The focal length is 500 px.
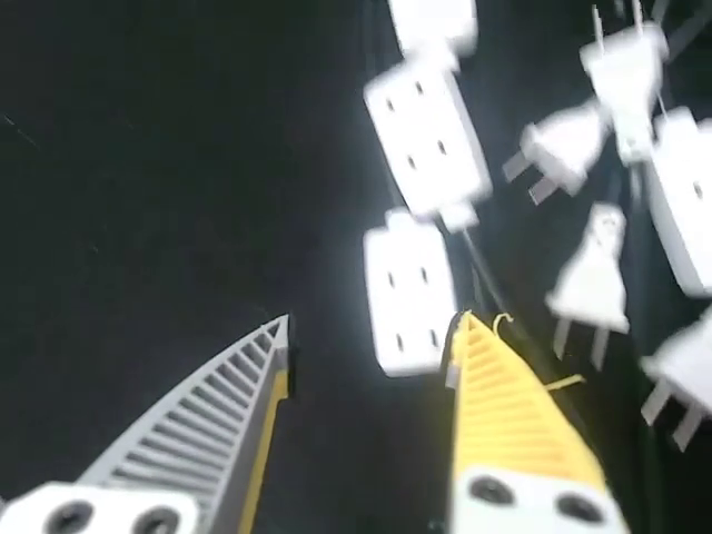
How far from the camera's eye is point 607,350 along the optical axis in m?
0.170

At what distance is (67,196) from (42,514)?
8.02 inches

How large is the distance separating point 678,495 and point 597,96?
0.134 meters

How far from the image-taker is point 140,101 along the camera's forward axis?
0.231 meters

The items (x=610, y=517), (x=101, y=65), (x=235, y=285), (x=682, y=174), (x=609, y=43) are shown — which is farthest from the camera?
(x=101, y=65)

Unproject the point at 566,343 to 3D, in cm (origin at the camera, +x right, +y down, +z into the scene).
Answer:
(7.6, 2.9, 17.4)

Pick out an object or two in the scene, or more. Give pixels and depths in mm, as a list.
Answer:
- white outlet block (411, 292): 176 mm

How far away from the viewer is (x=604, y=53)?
17.4cm

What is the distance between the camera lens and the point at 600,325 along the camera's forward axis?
0.559ft

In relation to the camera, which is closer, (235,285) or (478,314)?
(478,314)

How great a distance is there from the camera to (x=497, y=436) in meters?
0.088

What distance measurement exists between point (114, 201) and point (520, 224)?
0.176 m

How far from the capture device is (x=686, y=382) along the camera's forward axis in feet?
0.513

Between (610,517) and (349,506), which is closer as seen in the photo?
(610,517)

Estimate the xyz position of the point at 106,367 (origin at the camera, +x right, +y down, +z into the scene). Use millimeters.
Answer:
(-105, 48, 226)

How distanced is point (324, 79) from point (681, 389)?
169 millimetres

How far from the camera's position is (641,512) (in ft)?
0.542

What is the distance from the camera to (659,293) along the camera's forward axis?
166 mm
